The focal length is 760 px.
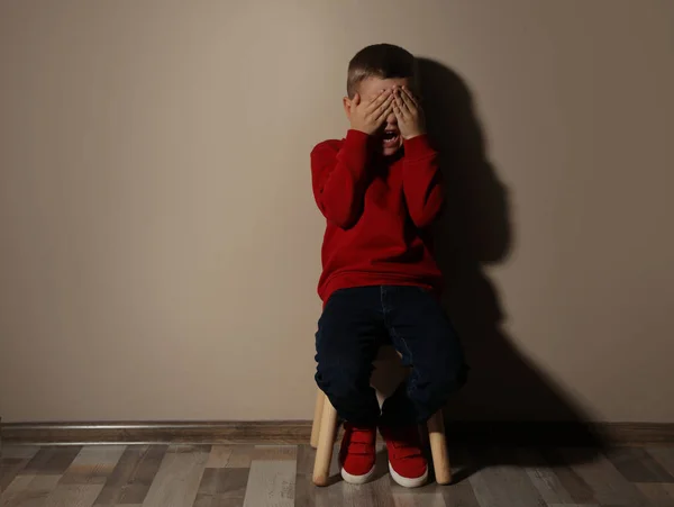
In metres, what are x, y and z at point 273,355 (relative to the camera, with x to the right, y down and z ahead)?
(-0.13, 0.21, 1.57)

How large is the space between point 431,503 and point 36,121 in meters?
1.03

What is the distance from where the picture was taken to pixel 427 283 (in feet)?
4.64

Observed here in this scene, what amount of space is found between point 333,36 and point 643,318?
2.79 ft

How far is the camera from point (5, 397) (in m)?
1.57

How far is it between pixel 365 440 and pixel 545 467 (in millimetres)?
366

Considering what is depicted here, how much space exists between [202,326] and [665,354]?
0.96 metres

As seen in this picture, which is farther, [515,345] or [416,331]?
[515,345]

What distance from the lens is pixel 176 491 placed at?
136 cm

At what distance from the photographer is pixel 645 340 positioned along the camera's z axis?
158 cm

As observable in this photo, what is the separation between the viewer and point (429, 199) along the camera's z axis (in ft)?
4.53

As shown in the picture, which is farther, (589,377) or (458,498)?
(589,377)

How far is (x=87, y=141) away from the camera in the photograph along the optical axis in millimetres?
1486

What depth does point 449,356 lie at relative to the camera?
1303 mm

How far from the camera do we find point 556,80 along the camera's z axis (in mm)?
1483

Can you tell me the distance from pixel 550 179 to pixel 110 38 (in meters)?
0.90

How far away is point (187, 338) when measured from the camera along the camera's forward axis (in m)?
1.56

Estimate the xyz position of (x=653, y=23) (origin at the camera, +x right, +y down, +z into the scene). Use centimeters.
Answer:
(61, -44, 147)

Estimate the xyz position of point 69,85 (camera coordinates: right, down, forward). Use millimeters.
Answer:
(-517, -323, 1468)

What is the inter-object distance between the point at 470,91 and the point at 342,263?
0.42m
